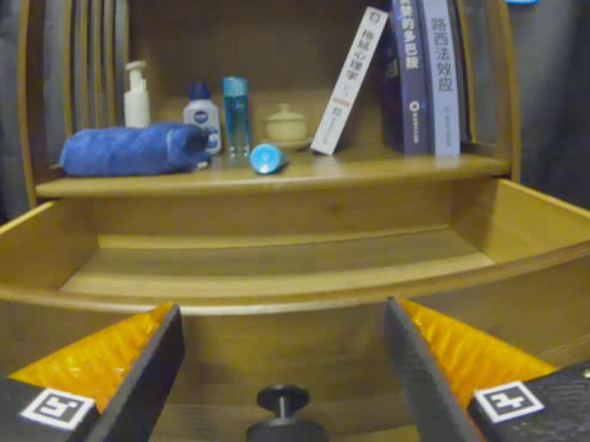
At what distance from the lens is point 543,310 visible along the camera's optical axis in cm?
18.9

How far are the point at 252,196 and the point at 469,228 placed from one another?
27.9cm

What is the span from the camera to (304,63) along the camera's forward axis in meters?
0.67

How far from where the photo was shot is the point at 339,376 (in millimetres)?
182

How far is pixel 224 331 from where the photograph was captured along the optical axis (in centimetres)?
16.7

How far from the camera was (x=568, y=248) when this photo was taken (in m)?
0.19

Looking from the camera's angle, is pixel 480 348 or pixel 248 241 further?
pixel 248 241

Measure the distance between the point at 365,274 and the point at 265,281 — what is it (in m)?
0.11

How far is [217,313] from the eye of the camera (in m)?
0.16

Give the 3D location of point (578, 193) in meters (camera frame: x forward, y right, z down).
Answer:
(0.891, 0.780, -0.050)

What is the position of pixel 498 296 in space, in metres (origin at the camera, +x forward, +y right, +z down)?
(0.179, 0.101, 0.047)

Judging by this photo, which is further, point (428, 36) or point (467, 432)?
point (428, 36)

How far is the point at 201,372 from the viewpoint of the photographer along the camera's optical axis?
0.573 ft

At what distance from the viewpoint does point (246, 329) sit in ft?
0.55

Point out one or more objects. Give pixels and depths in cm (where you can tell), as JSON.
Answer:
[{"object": "drawer", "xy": [279, 276], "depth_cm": 43.6}, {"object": "knob", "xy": [286, 422]}]

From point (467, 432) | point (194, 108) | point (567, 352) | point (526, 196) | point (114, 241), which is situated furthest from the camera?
point (194, 108)

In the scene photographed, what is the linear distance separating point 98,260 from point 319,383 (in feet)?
1.28

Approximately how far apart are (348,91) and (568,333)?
17.84 inches
